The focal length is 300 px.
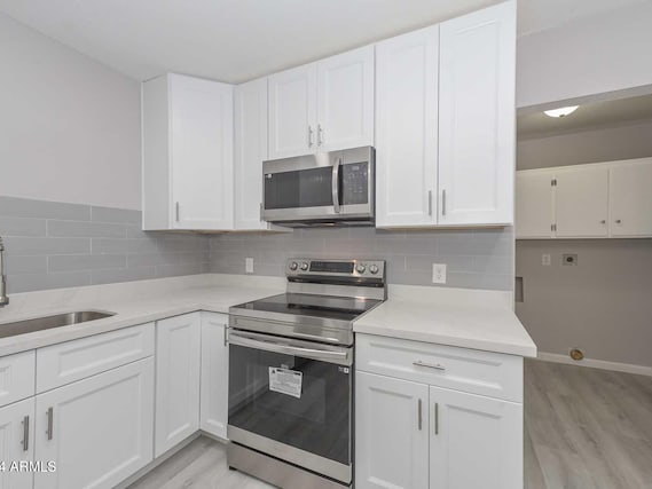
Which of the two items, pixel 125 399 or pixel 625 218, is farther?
pixel 625 218

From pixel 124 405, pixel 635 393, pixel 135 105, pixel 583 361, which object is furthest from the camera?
pixel 583 361

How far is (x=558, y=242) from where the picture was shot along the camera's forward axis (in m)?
3.27

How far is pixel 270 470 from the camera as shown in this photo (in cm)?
158

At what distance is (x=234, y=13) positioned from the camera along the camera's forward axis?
154 centimetres

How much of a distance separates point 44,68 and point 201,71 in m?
0.81

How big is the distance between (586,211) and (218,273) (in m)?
3.63

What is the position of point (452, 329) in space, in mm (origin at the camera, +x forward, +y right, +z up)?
(1278, 545, -364)

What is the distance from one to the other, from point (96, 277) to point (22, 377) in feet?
2.92

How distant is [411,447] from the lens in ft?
4.22

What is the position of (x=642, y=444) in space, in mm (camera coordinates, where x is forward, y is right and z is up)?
(1867, 2049, -1297)

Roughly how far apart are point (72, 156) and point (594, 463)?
3.56 metres

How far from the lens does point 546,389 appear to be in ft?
8.71

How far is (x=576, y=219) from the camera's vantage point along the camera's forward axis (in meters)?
3.00

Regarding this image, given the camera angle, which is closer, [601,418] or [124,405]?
[124,405]

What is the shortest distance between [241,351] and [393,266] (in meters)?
1.04

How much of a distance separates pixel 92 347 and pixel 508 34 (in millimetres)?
2357

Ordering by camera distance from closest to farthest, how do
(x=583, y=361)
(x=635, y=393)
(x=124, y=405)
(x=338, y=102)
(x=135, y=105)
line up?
(x=124, y=405) < (x=338, y=102) < (x=135, y=105) < (x=635, y=393) < (x=583, y=361)

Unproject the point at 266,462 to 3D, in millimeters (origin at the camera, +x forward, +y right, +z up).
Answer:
(1592, -305, -1132)

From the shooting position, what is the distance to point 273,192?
1.97 metres

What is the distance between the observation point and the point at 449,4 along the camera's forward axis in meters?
1.43

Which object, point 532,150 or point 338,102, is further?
point 532,150

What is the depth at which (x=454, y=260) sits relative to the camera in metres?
1.79
